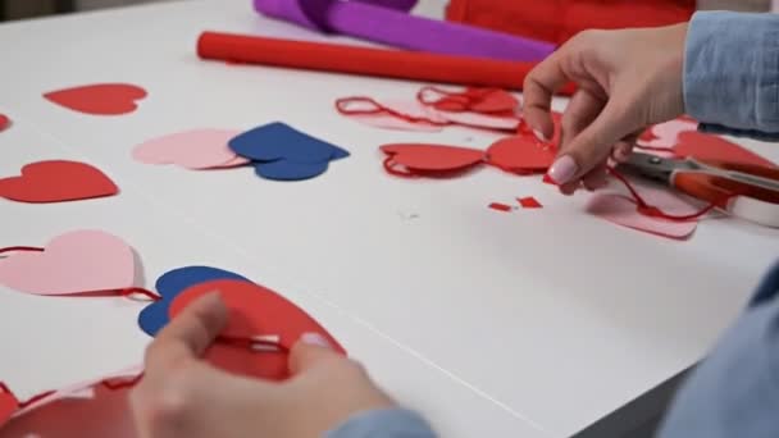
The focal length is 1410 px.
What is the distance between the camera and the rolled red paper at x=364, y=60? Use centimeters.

Its depth is about 130 cm.

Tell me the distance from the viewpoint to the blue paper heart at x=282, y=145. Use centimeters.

It's roughly 111 cm from the lens.

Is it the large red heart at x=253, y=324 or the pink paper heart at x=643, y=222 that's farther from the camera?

The pink paper heart is deeper.

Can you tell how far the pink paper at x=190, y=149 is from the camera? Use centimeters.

Approximately 110 cm.

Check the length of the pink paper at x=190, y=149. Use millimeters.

Looks like 90 mm.

